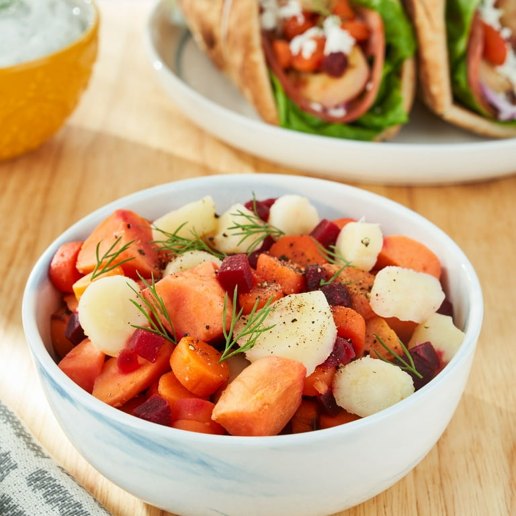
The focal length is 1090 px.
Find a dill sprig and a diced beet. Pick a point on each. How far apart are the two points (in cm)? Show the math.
Dill sprig: at (248, 327), depth ≈ 36.2 cm
Diced beet: at (424, 363), depth ≈ 36.8 cm
Offset in the image plane ≈ 6.1 cm
Depth offset = 36.8 - 36.2 = 0.6 cm
Distance = √(offset in the image plane² + depth offset²) = √(6.1² + 0.6²) = 6.1 cm
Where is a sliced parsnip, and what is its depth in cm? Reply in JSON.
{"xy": [295, 330], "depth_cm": 35.7}
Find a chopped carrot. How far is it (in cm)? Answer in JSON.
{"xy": [261, 397], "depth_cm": 33.2}
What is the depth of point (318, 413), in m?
0.356
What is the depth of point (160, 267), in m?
0.411
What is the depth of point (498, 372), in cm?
44.3
